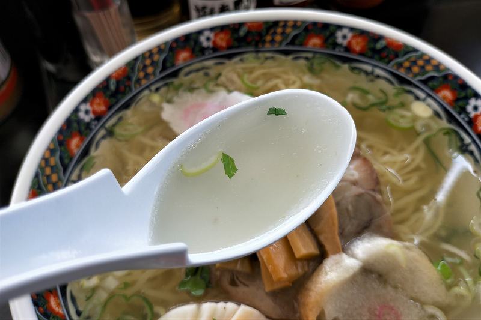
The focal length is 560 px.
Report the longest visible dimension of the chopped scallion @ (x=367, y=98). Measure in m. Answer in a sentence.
I make the chopped scallion @ (x=367, y=98) about 0.018 m.
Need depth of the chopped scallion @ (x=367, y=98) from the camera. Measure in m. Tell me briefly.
0.257 m.
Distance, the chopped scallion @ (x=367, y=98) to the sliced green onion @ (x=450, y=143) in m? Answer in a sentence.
It's about 0.042 m.
